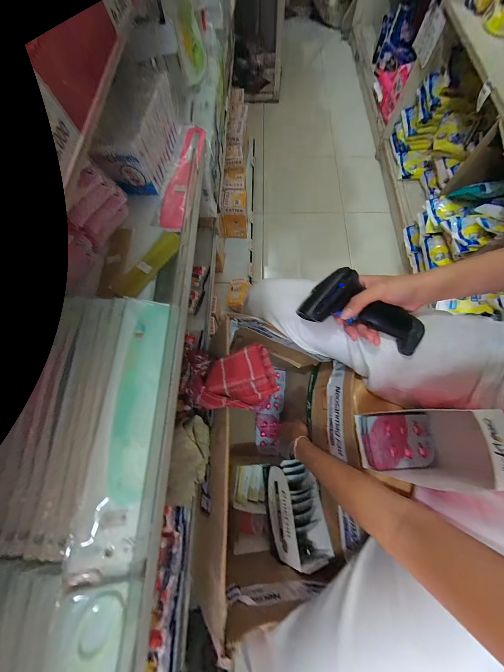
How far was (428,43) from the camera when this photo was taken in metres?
1.070

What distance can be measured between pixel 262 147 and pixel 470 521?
195.1cm

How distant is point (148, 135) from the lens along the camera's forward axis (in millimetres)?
337

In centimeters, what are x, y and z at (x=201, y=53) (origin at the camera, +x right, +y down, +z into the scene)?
(-11.6, -65.4, 54.6)

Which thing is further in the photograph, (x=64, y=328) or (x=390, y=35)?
(x=390, y=35)

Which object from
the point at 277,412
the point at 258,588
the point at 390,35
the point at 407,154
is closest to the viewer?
the point at 258,588

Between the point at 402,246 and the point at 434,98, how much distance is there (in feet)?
1.973

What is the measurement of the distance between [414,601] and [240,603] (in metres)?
0.224

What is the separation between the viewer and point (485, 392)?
0.320 metres

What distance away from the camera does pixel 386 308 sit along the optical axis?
0.326 m

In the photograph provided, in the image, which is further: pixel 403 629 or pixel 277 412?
pixel 277 412

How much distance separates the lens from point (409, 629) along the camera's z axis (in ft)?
0.831

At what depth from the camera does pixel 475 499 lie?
12.32 inches

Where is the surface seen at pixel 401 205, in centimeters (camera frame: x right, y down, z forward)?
(71.6, -62.5, 113.0)

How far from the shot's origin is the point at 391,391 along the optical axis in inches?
15.46

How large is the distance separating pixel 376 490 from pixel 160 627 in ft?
1.374

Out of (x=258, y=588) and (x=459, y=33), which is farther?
(x=459, y=33)

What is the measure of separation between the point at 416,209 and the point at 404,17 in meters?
1.348

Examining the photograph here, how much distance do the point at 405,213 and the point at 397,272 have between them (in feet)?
0.900

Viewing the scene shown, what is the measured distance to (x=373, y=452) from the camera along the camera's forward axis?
0.389 m

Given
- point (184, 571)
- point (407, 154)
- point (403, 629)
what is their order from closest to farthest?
point (403, 629)
point (184, 571)
point (407, 154)

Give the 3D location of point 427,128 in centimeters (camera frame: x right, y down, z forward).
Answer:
(81.4, -96.6, 109.6)

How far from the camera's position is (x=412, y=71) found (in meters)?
1.230
